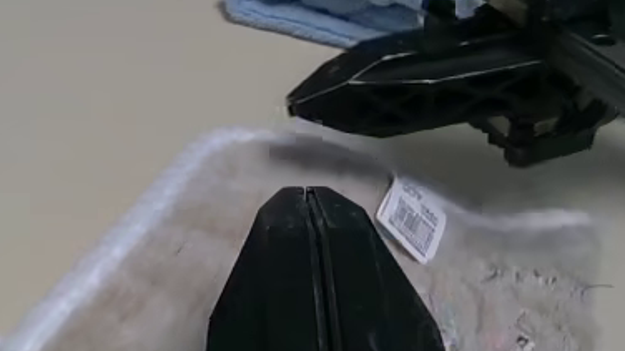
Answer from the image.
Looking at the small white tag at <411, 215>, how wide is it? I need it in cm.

That'd be about 2.8 centimeters.

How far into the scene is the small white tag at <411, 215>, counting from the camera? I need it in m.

0.262 meters from the camera.

